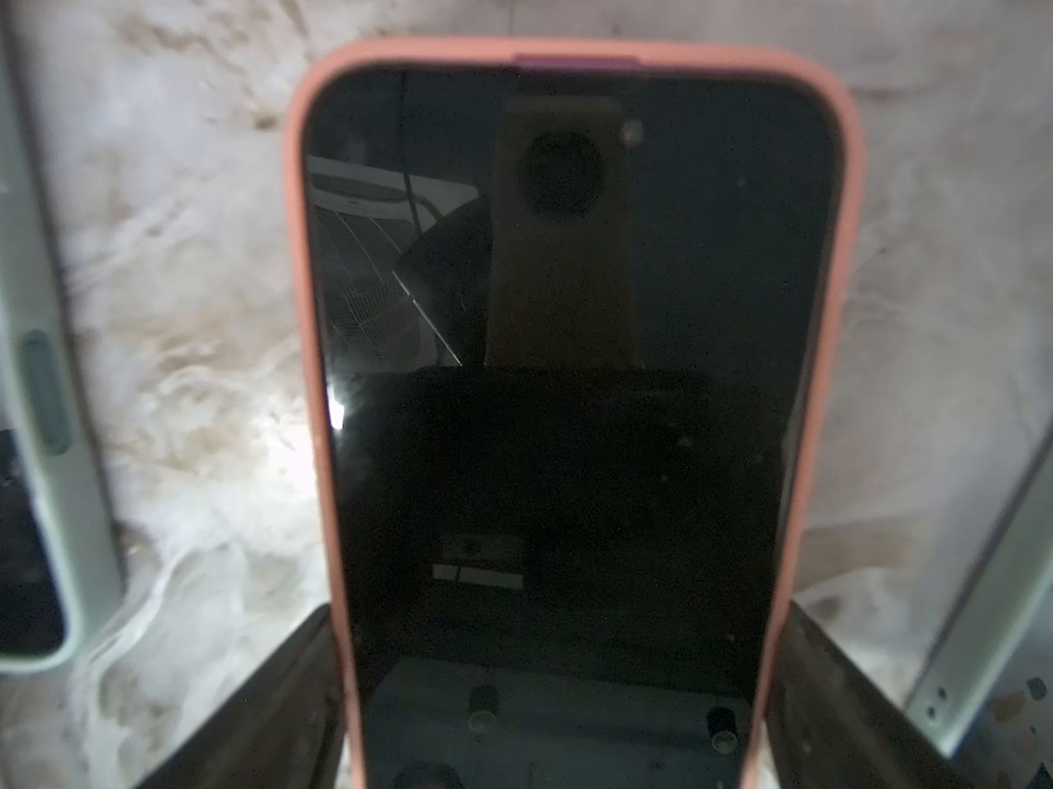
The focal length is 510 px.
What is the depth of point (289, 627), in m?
0.11
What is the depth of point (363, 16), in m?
0.08
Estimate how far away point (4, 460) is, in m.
0.09
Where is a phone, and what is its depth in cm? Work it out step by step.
Position in the image: (465, 306)
Opposite edges: (311, 417), (820, 417)
Size in the image = 820 − 311 = 509 px
Physical size ≈ 7.5 cm
Distance = focal length × physical size ÷ size in the image = 510 × 7.5 ÷ 509 = 7.5 cm
